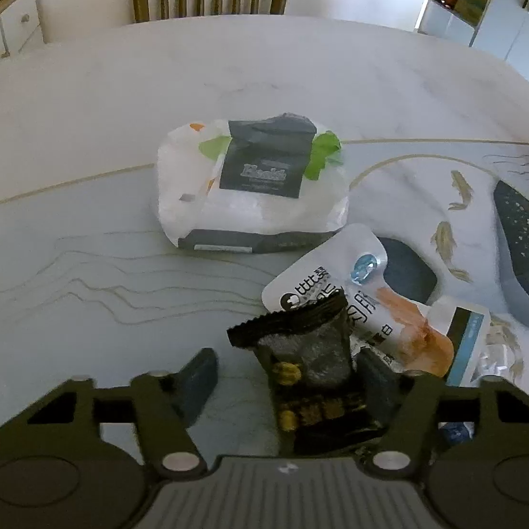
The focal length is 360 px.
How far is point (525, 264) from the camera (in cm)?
23.2
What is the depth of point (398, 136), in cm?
28.7
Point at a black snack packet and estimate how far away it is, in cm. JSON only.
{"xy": [302, 349], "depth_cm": 13.5}
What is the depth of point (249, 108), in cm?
27.6
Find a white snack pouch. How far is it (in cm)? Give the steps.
Pixel: (267, 185)
Opposite edges: (159, 195), (346, 175)
Apparent span = sqrt((346 - 159)**2 + (195 - 175)**2) = 188 px
True span ~ 10.4 cm
Depth = focal length * true span / apparent span = 360 * 10.4 / 188 = 19.9 cm
